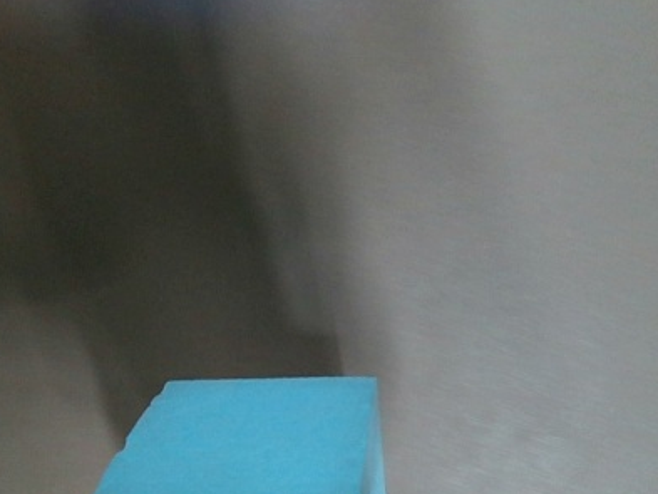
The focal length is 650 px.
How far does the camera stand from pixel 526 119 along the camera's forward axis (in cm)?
20.2

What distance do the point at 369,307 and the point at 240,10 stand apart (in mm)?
99

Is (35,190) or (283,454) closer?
(283,454)

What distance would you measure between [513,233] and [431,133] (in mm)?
40

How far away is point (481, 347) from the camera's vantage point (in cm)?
20.5

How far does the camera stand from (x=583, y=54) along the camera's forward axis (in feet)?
0.660

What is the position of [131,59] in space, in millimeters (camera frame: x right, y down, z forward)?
(-62, -58, 205)

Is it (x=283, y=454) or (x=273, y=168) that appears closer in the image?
(x=283, y=454)

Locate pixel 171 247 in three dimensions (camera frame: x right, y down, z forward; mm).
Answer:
(-51, 0, 206)

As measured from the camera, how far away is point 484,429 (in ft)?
0.675

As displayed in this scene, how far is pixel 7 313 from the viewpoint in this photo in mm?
208

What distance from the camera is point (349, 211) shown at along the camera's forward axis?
204 mm

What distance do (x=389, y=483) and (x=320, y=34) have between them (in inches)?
5.63

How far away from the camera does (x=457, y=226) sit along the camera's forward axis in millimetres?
203

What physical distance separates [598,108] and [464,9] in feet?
0.162

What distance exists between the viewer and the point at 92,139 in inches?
8.09

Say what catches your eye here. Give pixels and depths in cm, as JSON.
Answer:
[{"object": "light blue cube", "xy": [250, 489], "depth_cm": 11.9}]

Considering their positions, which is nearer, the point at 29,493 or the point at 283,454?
the point at 283,454
